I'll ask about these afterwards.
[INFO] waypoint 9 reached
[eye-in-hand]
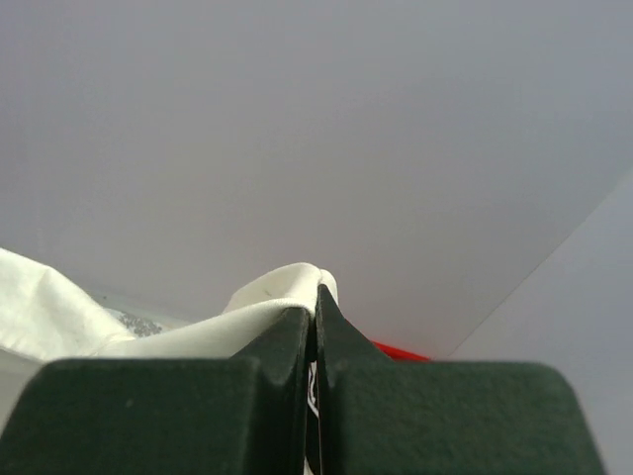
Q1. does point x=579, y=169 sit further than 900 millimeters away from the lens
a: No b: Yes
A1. a

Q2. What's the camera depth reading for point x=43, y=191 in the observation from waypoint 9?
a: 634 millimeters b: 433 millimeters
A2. a

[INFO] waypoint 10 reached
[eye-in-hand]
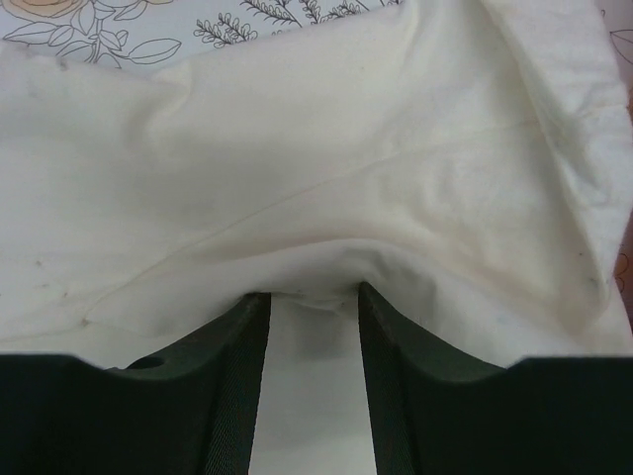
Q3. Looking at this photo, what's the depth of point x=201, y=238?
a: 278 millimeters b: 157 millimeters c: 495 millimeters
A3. b

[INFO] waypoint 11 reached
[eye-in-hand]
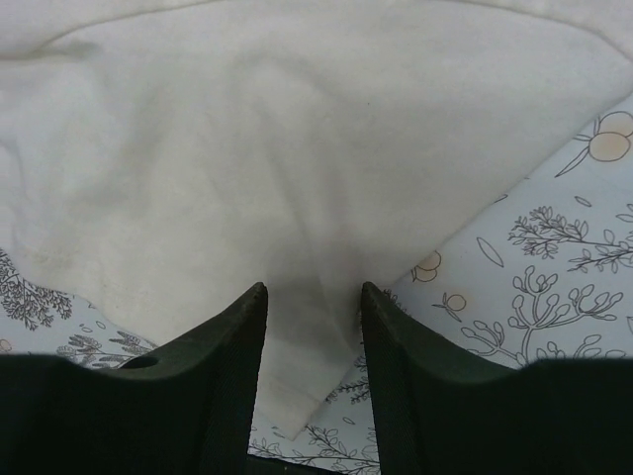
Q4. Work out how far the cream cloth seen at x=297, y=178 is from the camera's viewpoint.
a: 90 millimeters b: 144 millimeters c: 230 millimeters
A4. b

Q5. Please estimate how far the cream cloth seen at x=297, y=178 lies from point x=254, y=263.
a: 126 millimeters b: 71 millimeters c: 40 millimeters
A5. c

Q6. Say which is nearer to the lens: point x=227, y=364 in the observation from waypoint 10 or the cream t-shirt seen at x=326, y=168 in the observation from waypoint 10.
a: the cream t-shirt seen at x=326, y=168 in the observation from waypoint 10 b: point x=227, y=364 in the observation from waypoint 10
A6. b

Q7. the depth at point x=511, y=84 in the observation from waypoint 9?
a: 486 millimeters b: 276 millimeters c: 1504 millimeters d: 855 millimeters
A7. a

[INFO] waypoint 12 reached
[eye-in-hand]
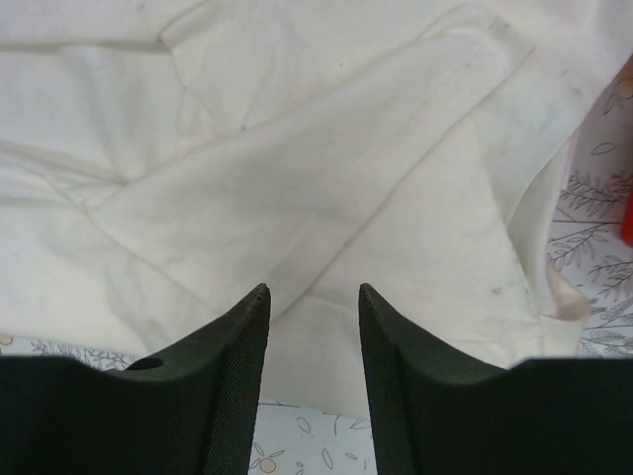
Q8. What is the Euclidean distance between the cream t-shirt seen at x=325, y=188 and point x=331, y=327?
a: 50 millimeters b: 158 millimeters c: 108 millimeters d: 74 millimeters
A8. d

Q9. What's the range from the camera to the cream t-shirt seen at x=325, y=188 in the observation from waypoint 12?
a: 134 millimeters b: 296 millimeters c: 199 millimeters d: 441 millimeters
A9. c

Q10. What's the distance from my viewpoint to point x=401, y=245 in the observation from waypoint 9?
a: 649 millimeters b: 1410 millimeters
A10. a

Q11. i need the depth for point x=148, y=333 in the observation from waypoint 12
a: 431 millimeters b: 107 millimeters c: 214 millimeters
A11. c

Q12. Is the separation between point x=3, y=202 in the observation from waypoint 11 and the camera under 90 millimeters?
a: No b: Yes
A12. a

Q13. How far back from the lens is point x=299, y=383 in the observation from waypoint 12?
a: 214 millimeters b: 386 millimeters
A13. a

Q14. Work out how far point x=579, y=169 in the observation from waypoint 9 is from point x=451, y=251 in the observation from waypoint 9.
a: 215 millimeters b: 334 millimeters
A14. a

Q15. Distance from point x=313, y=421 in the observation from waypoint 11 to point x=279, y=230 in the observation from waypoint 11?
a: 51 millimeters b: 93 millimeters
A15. b

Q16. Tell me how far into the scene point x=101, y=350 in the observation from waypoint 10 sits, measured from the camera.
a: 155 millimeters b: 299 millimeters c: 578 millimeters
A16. a

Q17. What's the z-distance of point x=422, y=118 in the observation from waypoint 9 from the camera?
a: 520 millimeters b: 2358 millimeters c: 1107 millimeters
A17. a

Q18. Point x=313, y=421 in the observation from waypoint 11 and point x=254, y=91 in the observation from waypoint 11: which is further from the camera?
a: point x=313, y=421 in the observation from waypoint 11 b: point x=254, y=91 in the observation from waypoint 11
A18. a

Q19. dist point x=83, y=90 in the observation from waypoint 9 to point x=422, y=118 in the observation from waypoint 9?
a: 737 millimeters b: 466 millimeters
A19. b

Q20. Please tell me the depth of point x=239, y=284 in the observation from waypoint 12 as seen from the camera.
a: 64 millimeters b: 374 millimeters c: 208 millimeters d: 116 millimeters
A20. c

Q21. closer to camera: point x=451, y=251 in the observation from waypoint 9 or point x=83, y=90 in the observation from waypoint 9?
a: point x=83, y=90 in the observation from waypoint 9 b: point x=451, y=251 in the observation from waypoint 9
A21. a

